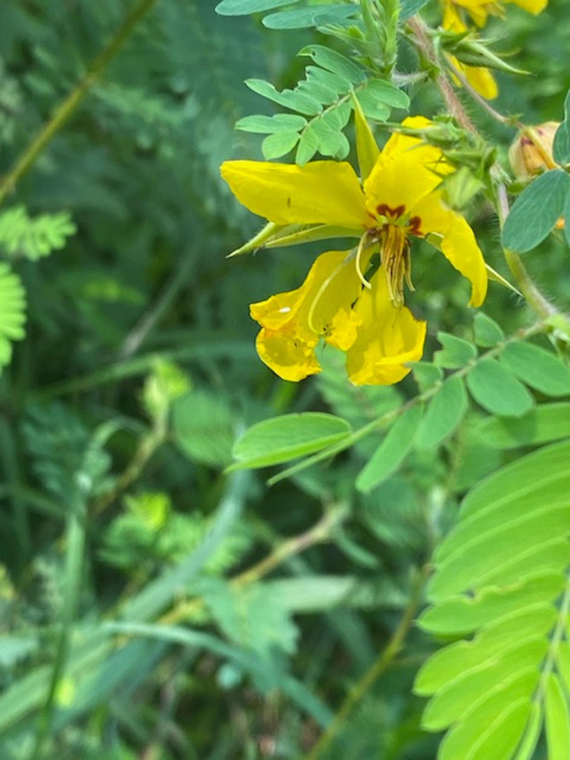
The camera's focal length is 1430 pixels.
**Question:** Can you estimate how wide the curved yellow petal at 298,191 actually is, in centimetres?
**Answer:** 0.7

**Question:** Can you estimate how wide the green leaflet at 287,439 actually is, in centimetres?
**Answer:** 0.6

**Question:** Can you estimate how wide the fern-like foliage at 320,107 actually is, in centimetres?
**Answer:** 1.4

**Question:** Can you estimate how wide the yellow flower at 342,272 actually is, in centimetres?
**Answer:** 3.5

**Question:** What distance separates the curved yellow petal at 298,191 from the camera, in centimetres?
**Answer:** 18.0

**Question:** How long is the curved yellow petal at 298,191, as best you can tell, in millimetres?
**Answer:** 18

